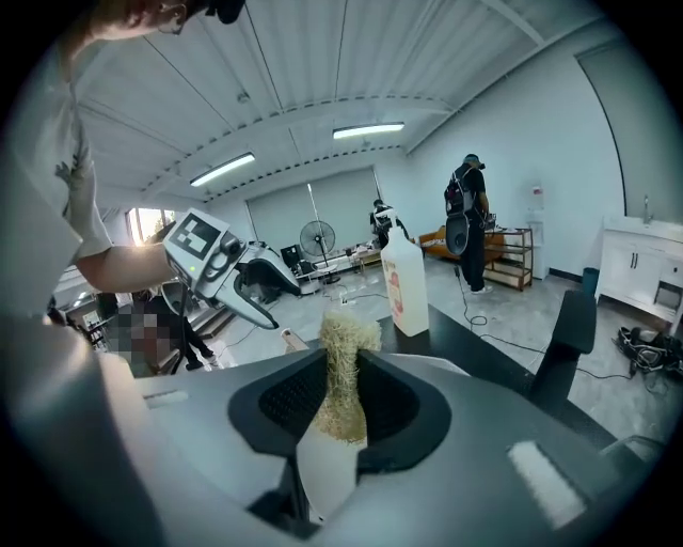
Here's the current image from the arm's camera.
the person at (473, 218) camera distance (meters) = 1.4
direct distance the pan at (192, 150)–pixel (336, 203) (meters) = no pan in view
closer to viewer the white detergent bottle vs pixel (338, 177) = white detergent bottle
